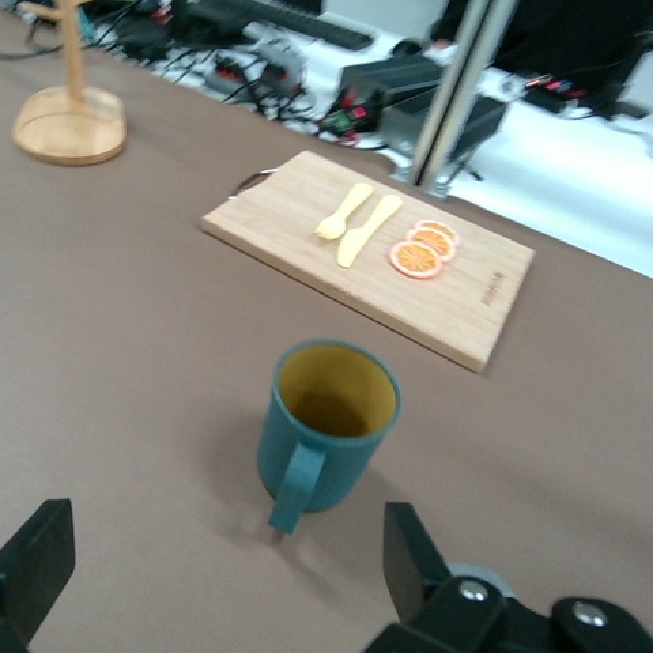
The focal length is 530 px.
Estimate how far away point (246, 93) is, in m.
0.87
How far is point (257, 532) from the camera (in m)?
0.36
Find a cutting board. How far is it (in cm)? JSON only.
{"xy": [452, 312], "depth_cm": 53.2}
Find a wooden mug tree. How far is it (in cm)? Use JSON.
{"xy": [68, 125], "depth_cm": 70.1}
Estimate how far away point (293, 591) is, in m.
0.33
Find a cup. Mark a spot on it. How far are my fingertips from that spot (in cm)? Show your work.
Where the fingertips would meet: pixel (228, 532), depth ≈ 16.4 cm
Cup: pixel (333, 400), depth ≈ 38.4 cm
Ahead = object depth - fingertip depth = 38.4 - 16.4 = 22.0 cm
Right of the fingertips ≈ 6.3 cm
Down from the fingertips ≈ -1.3 cm
Total distance = sqrt(ahead^2 + right^2 + down^2) = sqrt(22.0^2 + 6.3^2 + (-1.3)^2) = 22.9 cm
